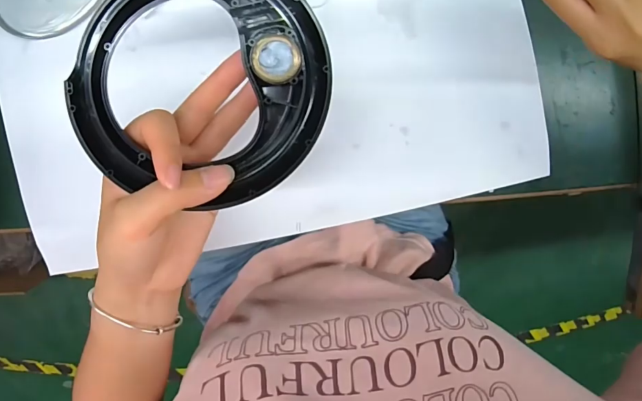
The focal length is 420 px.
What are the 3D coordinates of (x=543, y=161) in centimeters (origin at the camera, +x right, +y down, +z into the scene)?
(21.3, -3.5, 35.8)

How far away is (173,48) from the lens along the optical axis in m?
0.30

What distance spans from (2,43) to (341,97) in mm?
299

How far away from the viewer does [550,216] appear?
1.28 m

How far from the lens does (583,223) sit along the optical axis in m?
1.27

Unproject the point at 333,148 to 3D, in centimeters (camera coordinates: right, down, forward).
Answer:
(1.0, -4.0, 32.9)

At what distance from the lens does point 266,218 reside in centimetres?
33.6

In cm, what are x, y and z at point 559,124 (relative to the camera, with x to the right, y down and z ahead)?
(23.3, -7.0, 35.5)

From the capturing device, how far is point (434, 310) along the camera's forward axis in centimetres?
26.1

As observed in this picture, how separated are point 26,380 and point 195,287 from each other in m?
1.11

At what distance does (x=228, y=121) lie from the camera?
23.3 centimetres

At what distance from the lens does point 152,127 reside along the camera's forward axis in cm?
19.5

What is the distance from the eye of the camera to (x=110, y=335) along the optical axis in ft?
0.84

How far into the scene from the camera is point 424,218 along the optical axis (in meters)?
0.50

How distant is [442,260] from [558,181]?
5.94 inches
